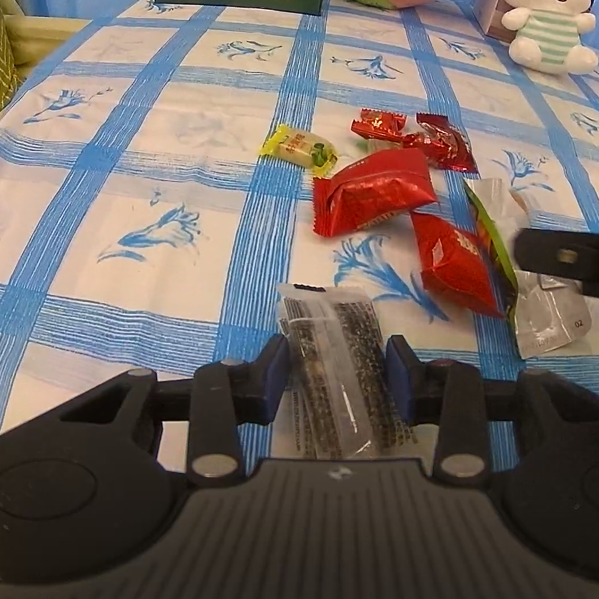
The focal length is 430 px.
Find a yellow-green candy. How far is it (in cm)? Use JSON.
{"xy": [300, 148], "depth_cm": 25.7}
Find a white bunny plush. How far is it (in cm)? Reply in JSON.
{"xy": [549, 2], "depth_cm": 39.9}
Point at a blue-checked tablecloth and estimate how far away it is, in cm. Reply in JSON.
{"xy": [124, 178], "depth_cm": 23.0}
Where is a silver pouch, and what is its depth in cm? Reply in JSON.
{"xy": [538, 314], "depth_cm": 20.1}
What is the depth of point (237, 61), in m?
0.337
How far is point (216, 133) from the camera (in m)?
0.271
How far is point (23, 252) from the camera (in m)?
0.183
